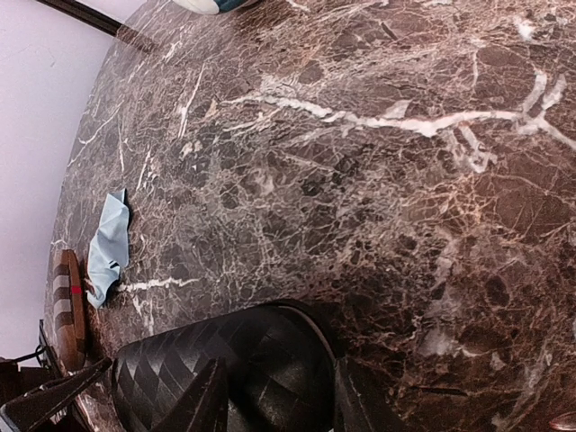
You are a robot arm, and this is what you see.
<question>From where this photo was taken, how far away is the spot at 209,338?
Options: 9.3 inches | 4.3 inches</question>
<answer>4.3 inches</answer>
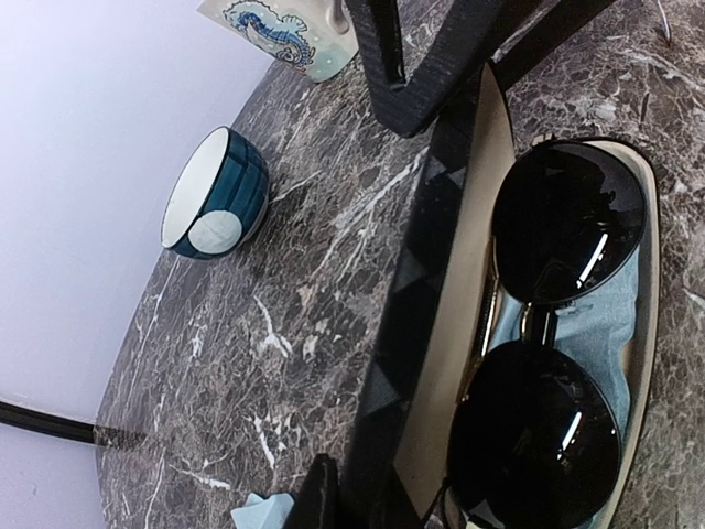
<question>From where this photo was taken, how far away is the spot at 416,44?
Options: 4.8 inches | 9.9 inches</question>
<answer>9.9 inches</answer>
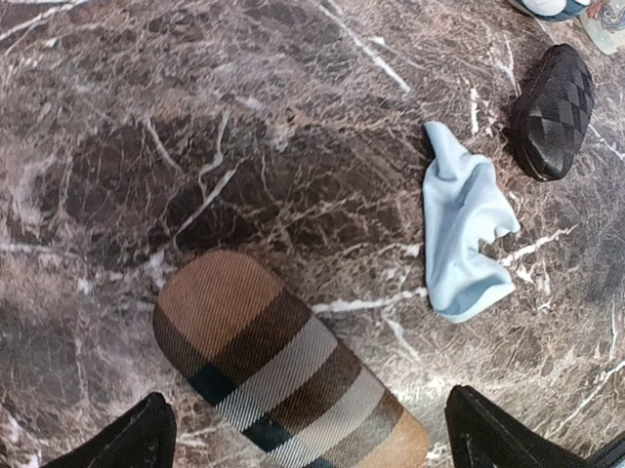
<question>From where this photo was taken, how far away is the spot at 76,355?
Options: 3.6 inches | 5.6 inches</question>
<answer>5.6 inches</answer>
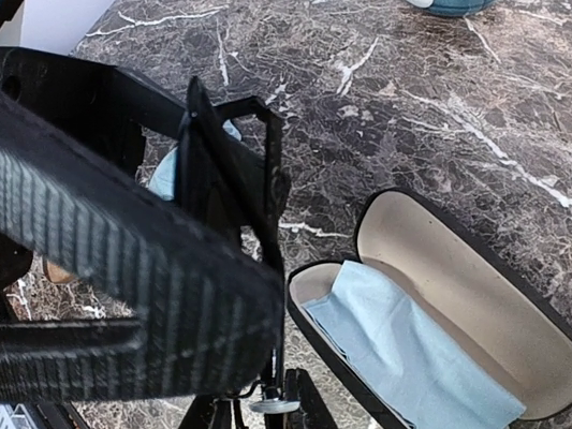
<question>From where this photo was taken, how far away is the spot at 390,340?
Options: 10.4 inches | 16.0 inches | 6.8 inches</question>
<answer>6.8 inches</answer>
